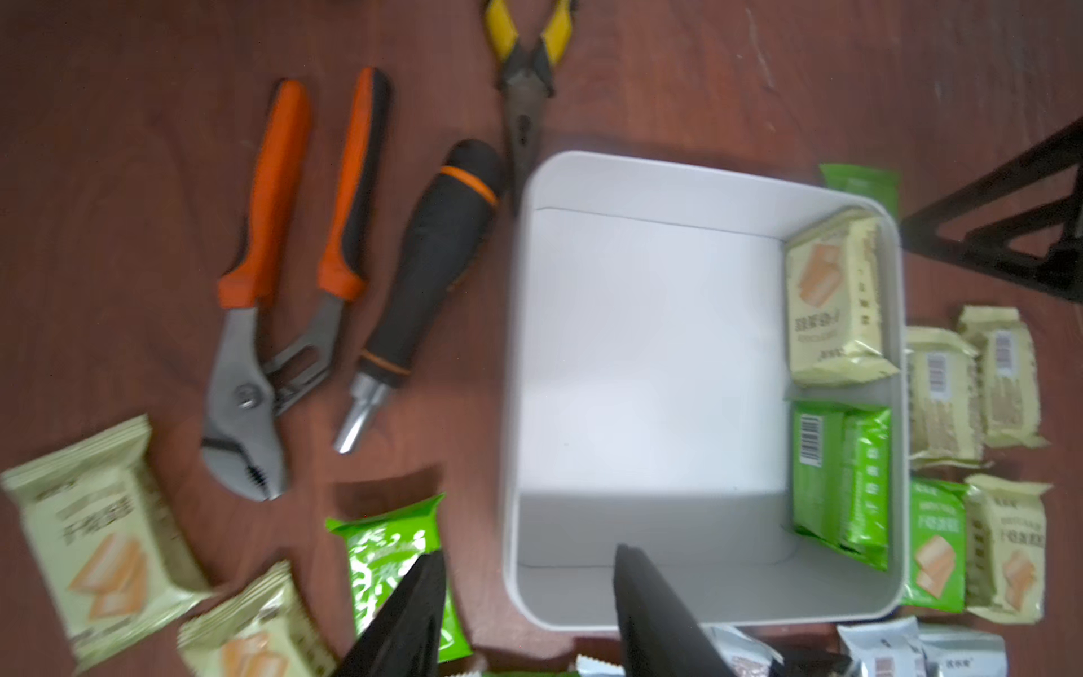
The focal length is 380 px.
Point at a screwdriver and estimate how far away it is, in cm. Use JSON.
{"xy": [457, 205], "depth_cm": 18.0}
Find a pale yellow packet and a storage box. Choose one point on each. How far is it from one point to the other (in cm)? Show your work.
Pale yellow packet: pixel (832, 271), depth ≈ 20.4 cm
Storage box: pixel (652, 391), depth ≈ 21.9 cm
Difference across the image ≈ 11.2 cm
Depth difference = 21.9 − 20.4 = 1.5 cm
Straight-line distance = √(difference across the image² + depth difference²) = √(11.2² + 1.5²) = 11.3 cm
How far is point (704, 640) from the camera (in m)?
0.065
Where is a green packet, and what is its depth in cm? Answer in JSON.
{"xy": [840, 433], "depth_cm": 19.6}
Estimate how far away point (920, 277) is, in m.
0.254
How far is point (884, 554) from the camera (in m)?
0.179
